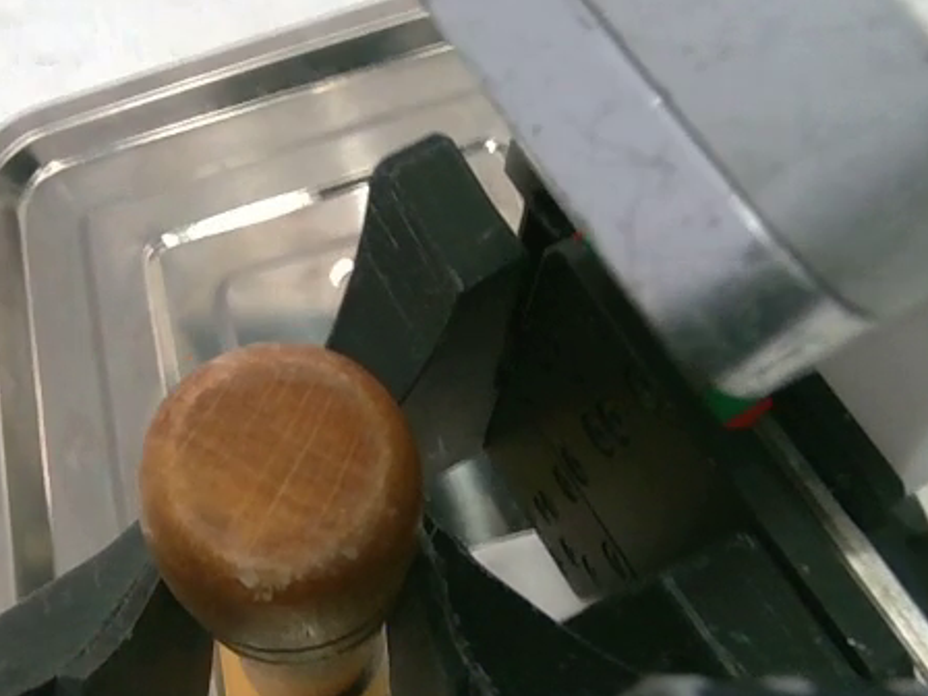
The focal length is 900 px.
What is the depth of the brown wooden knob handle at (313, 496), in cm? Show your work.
Real span ≈ 2.8 cm
Edge pixels: (187, 606), (403, 418)
Apparent span = √((403 − 187)² + (606 − 418)²) = 286 px
Depth = focal length × real span ÷ apparent span = 900 × 2.8 ÷ 286 = 8.8 cm
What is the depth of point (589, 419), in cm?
13.1
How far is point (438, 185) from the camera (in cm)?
11.7
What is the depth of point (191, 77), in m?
0.340
